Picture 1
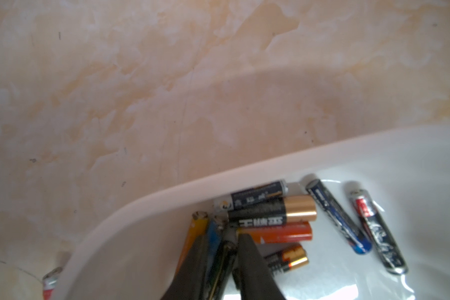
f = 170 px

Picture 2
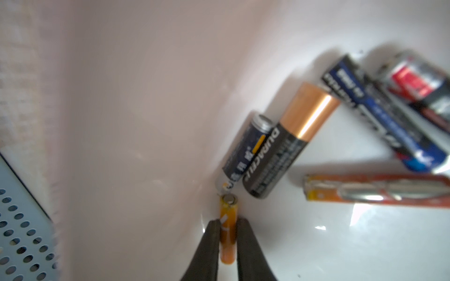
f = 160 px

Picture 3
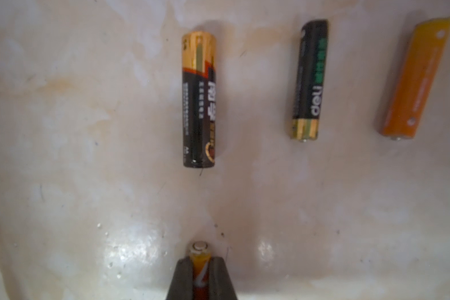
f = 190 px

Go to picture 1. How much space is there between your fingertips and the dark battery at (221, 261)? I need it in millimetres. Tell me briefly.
Looks like 9mm.
